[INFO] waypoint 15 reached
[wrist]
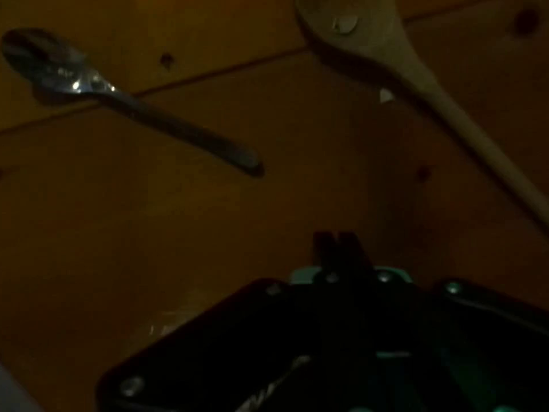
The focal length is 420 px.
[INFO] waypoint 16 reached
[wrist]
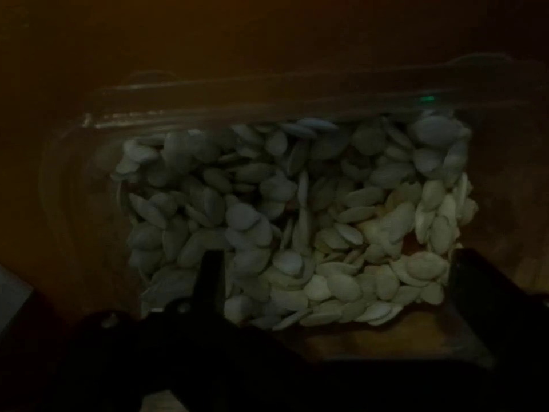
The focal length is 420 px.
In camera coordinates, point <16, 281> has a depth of 22 centimetres.
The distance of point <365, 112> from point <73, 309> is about 20 centimetres.
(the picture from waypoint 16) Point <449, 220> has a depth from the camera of 19 centimetres.
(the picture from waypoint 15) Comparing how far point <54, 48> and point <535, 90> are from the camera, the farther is point <535, 90>.
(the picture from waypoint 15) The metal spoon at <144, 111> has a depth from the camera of 27 centimetres.
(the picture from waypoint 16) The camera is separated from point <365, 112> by 17 centimetres.
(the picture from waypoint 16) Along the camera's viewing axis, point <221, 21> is 18 centimetres out.
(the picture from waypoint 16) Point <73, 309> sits 24 centimetres from the camera.
